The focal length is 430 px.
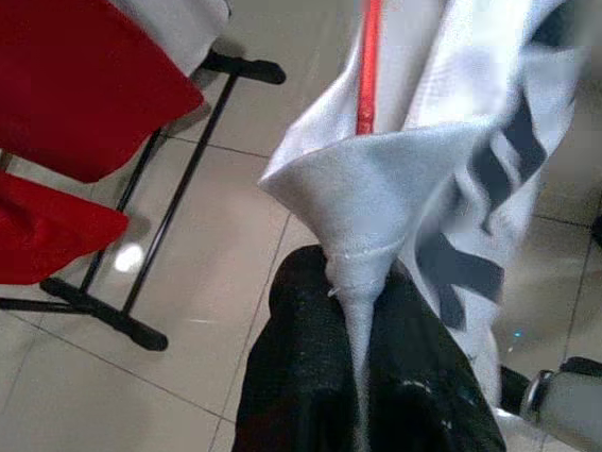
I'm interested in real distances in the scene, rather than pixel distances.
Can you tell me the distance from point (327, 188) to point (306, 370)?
2.6 centimetres

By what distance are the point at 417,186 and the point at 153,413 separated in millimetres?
975

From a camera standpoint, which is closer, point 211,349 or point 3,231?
point 3,231

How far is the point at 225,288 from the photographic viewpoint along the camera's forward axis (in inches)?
35.73

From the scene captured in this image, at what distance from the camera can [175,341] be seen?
0.91 meters

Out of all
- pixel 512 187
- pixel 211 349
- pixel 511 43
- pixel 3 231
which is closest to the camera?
pixel 511 43

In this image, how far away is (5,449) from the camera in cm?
96.8

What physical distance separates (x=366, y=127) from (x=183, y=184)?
0.96m

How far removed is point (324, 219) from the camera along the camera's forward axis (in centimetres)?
6.9

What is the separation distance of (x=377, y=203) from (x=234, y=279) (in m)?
0.86

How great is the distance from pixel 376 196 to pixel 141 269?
0.99m

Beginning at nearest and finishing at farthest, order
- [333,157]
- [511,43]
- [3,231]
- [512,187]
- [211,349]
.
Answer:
[333,157] < [511,43] < [512,187] < [3,231] < [211,349]

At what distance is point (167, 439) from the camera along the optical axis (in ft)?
2.87

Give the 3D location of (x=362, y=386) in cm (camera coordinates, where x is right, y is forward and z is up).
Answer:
(0.9, 6.2, -2.3)

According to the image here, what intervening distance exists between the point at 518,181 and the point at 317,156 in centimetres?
10.6

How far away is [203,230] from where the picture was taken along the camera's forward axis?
0.96 meters

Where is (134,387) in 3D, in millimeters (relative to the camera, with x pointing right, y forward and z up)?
(-356, 916, -346)

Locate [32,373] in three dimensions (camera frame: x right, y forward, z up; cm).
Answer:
(-62.2, 99.4, -34.2)

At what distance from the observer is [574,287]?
2.362ft

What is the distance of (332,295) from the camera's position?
0.224 ft

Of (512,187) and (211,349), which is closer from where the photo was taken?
(512,187)

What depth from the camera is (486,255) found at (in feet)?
0.45

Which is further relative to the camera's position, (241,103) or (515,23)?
(241,103)
